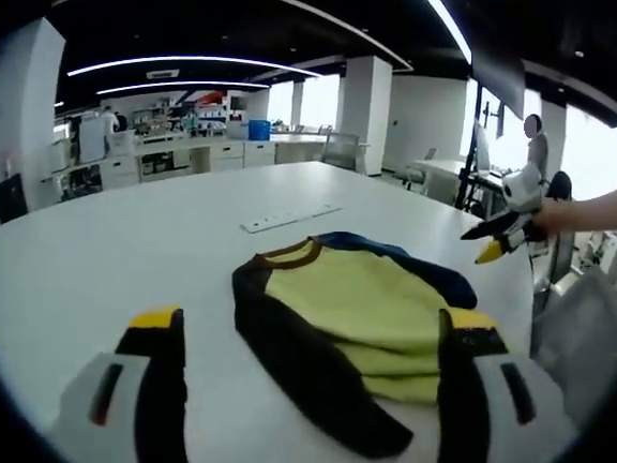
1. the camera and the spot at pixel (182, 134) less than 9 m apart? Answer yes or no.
yes
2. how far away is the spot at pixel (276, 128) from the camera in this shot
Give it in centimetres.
Depth: 531.8 cm.
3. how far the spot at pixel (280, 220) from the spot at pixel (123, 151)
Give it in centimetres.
It's about 206.2 cm.
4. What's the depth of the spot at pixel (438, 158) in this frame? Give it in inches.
It's 166.0 in away.
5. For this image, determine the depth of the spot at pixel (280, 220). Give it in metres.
I'd estimate 0.549 m.
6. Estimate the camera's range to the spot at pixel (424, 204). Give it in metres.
The depth is 0.773 m.
